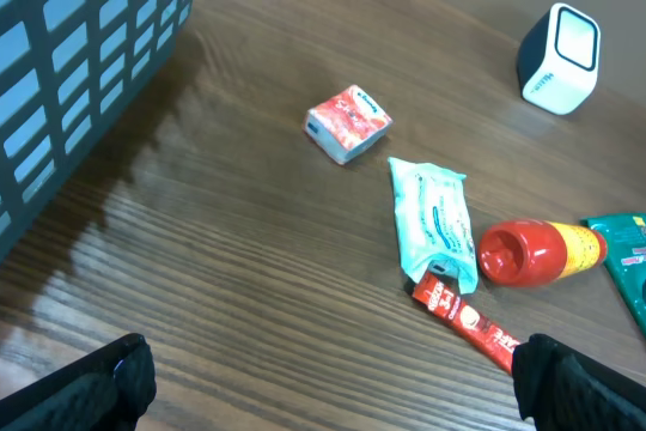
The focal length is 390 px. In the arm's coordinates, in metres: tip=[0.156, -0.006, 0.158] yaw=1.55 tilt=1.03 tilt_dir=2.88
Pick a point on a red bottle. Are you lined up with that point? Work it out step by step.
Red bottle: pixel (534, 250)
Where the gripper would land if lowered vertically: (233, 406)
Gap right in the image ≈ 0.220 m
Gap up in the image ≈ 0.119 m
Image right, in the arm's axes = (cos(yaw), sin(yaw)) = (cos(1.55), sin(1.55)) = (0.021, 1.000)
Image up, in the arm's axes = (-sin(yaw), cos(yaw)) = (-1.000, 0.021)
Move = gap right * image right + gap up * image up = 0.220 * (0.021, 1.000) + 0.119 * (-1.000, 0.021) = (-0.114, 0.222) m
Goal = tip + move = (0.156, -0.006) + (-0.114, 0.222) = (0.042, 0.216) m
Distance to move = sqrt((-0.114)^2 + 0.222^2) = 0.250 m
Lined up (within 0.02 m)? 0.250 >= 0.02, so no
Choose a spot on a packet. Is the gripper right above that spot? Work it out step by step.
Packet: pixel (430, 202)
Where the gripper would land if lowered vertically: (233, 406)
Gap right in the image ≈ 0.141 m
Gap up in the image ≈ 0.161 m
Image right, in the arm's axes = (cos(yaw), sin(yaw)) = (cos(1.55), sin(1.55)) = (0.021, 1.000)
Image up, in the arm's axes = (-sin(yaw), cos(yaw)) = (-1.000, 0.021)
Move = gap right * image right + gap up * image up = 0.141 * (0.021, 1.000) + 0.161 * (-1.000, 0.021) = (-0.158, 0.144) m
Goal = tip + move = (0.156, -0.006) + (-0.158, 0.144) = (-0.002, 0.138) m
Distance to move = sqrt((-0.158)^2 + 0.144^2) = 0.214 m
Lined up (within 0.02 m)? 0.214 >= 0.02, so no
